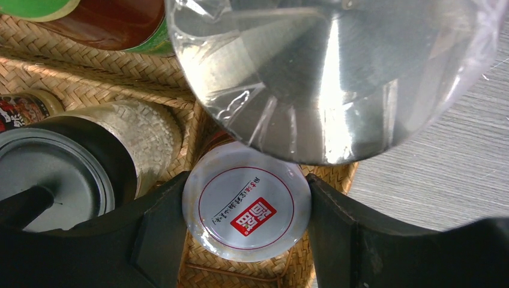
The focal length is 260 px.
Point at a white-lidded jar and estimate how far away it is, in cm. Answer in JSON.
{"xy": [246, 197], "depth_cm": 12.2}
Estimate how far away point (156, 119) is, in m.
0.179
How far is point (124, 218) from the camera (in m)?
0.083
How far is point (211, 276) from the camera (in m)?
0.250
